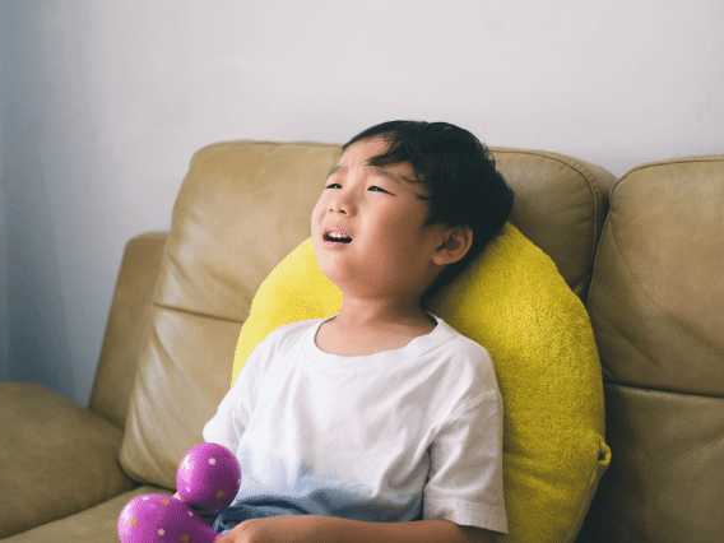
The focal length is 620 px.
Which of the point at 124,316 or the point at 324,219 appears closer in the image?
the point at 324,219

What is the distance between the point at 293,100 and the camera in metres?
1.49

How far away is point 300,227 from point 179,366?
40 centimetres

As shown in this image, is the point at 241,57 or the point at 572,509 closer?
the point at 572,509

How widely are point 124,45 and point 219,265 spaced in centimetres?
89

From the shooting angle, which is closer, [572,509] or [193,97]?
[572,509]

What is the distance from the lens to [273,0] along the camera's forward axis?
1.49 meters

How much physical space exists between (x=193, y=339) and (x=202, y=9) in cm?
88

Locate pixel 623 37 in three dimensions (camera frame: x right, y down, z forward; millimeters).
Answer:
(465, -416, 1112)

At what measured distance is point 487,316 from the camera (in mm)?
877

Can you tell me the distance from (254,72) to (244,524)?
117cm

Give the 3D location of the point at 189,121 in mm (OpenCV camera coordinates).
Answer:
(-470, -407, 1670)

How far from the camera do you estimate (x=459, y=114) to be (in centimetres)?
128

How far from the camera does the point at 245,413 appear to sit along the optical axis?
936 millimetres

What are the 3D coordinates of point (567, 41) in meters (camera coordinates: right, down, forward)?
(0.38, -0.43, 1.16)

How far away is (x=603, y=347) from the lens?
94cm

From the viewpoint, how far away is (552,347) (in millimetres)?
827

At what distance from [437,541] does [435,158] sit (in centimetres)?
49

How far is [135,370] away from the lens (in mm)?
1524

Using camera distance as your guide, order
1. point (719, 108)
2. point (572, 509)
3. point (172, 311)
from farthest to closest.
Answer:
point (172, 311) → point (719, 108) → point (572, 509)

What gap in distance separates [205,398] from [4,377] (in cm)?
136

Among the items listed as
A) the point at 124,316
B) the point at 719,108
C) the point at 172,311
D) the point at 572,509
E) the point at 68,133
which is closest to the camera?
the point at 572,509

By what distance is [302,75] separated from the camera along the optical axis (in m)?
1.47
